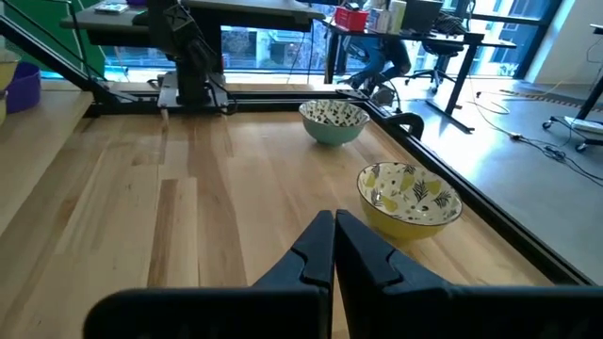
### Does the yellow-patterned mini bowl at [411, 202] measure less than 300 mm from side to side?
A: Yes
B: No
A: Yes

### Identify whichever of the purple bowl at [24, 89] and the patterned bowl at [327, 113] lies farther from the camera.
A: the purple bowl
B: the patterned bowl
B: the patterned bowl

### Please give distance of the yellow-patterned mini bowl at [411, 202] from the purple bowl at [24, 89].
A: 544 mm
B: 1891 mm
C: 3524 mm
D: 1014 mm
A: 544 mm

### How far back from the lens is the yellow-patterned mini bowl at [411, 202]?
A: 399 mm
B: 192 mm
A: 399 mm

